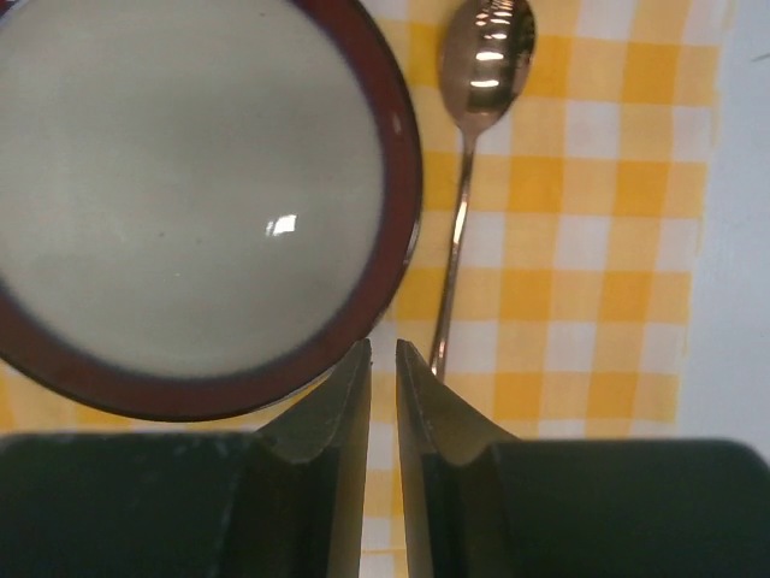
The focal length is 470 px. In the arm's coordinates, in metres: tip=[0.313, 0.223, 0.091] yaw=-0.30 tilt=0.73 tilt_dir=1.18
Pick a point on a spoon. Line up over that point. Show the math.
Spoon: pixel (490, 35)
Going straight down, the gripper lands at: (374, 317)
Gap right in the image ≈ 0.045 m
Gap up in the image ≈ 0.111 m
Image right, in the arm's axes = (cos(yaw), sin(yaw)) = (cos(-0.30), sin(-0.30)) = (0.955, -0.296)
Image up, in the arm's axes = (-sin(yaw), cos(yaw)) = (0.296, 0.955)
Move = gap right × image right + gap up × image up = 0.045 × (0.955, -0.296) + 0.111 × (0.296, 0.955) = (0.076, 0.093) m
New position = tip + move = (0.313, 0.223) + (0.076, 0.093) = (0.389, 0.316) m
Length of the move = √(0.076² + 0.093²) = 0.120 m
Already lined up (within 0.02 m)? 0.120 ≥ 0.02, so no
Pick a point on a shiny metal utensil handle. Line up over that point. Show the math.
Shiny metal utensil handle: pixel (469, 141)
Going straight down, the gripper lands at: (374, 317)
Gap right in the image ≈ 0.043 m
Gap up in the image ≈ 0.076 m
Image right, in the arm's axes = (cos(yaw), sin(yaw)) = (cos(-0.30), sin(-0.30)) = (0.955, -0.296)
Image up, in the arm's axes = (-sin(yaw), cos(yaw)) = (0.296, 0.955)
Move = gap right × image right + gap up × image up = 0.043 × (0.955, -0.296) + 0.076 × (0.296, 0.955) = (0.064, 0.060) m
New position = tip + move = (0.313, 0.223) + (0.064, 0.060) = (0.377, 0.283) m
Length of the move = √(0.064² + 0.060²) = 0.088 m
Already lined up (within 0.02 m)? 0.088 ≥ 0.02, so no
